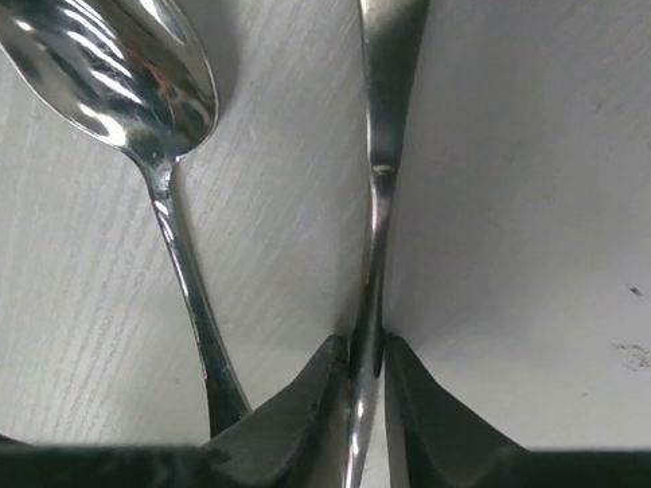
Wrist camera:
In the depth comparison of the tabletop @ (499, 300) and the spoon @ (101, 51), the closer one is the spoon.
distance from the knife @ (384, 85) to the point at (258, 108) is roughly 24 millimetres
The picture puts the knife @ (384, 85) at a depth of 101 millimetres.
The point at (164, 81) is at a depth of 100 millimetres.
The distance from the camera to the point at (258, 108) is 111 millimetres.
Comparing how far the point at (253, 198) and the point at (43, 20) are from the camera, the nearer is the point at (43, 20).
